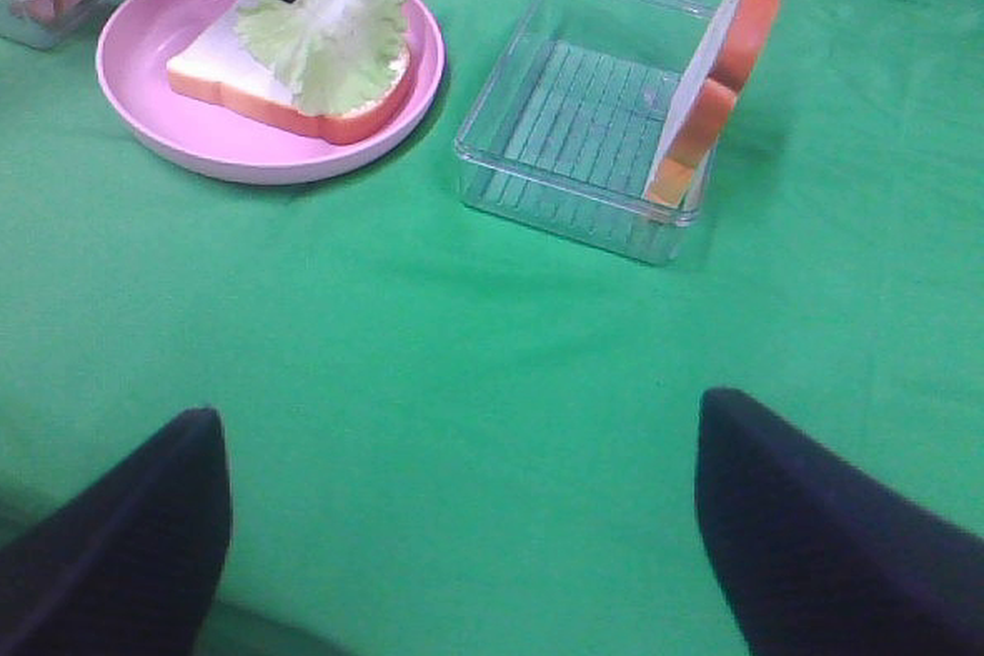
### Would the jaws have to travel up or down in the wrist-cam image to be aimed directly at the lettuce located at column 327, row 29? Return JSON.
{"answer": "up"}

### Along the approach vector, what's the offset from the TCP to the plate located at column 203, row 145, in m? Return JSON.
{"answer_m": 0.375}

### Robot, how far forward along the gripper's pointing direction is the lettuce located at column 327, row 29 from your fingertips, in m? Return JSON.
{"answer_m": 0.384}

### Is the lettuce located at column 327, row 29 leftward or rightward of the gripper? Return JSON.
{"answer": "left"}

